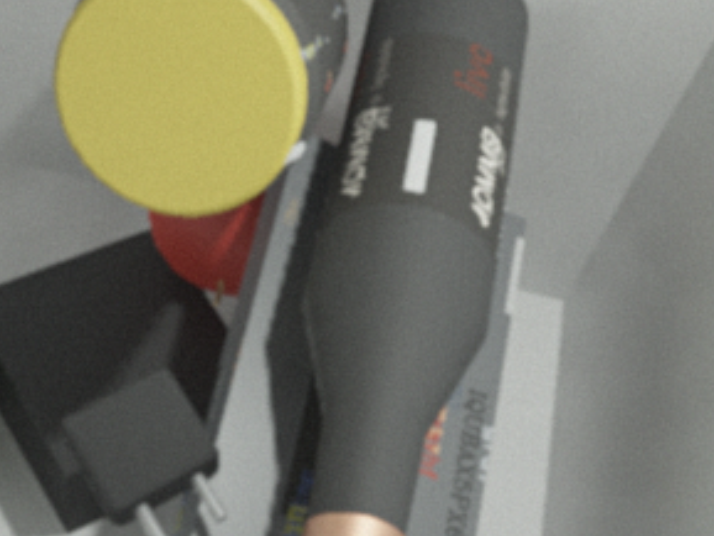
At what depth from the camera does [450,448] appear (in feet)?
1.376

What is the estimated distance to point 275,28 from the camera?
35.2 centimetres

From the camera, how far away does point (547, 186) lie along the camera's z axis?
57.2 cm

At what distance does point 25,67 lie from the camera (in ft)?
1.871

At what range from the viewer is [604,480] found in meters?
0.479

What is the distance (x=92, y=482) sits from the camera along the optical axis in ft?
1.194

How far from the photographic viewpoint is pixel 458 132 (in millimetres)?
405

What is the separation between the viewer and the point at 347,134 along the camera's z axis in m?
0.421

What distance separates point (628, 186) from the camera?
563 mm
